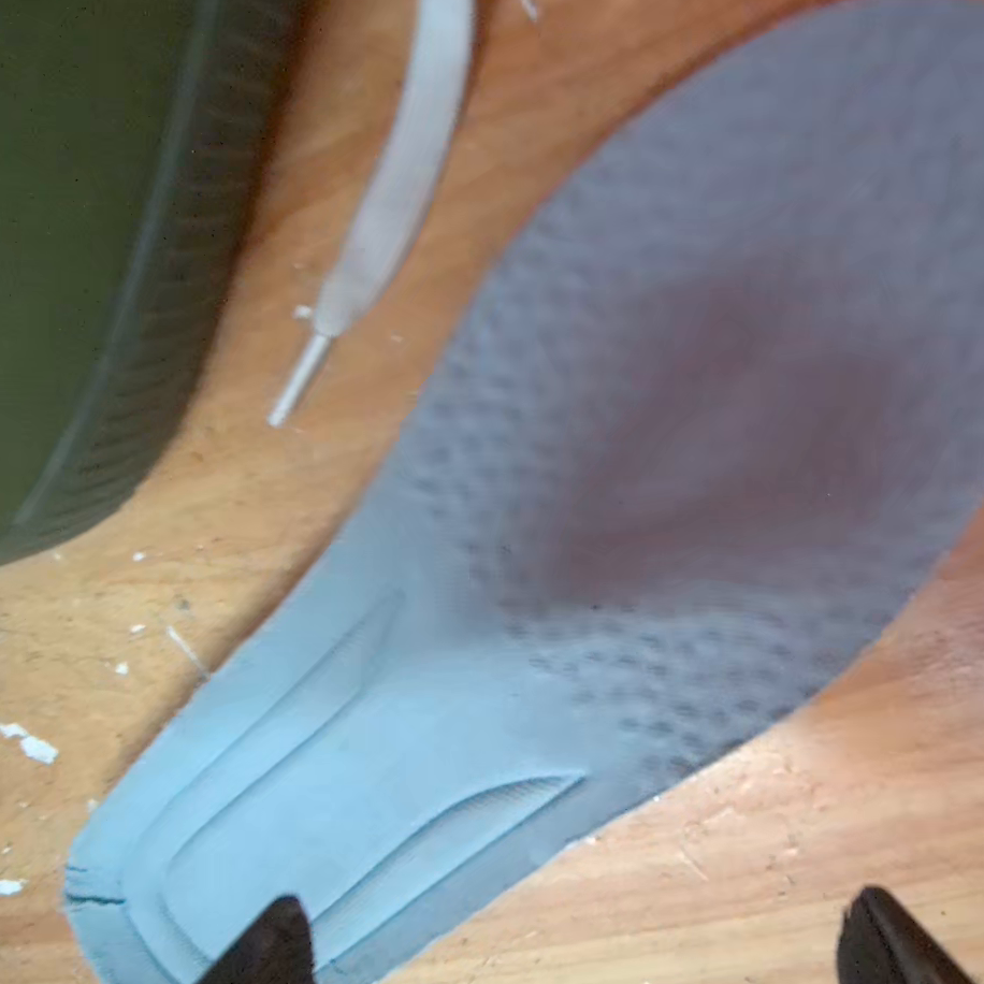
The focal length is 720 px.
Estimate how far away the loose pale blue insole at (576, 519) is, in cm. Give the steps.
Physical size ≈ 8.2 cm
Edges: (417, 403), (816, 694)
Apparent size = sqrt((816 - 417)^2 + (694 - 403)^2) = 494 px
Distance from the camera = focal length * physical size / apparent size = 720 * 8.2 / 494 = 12.0 cm
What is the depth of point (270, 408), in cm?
14.1
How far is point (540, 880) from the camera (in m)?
0.153
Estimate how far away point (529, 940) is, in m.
0.157
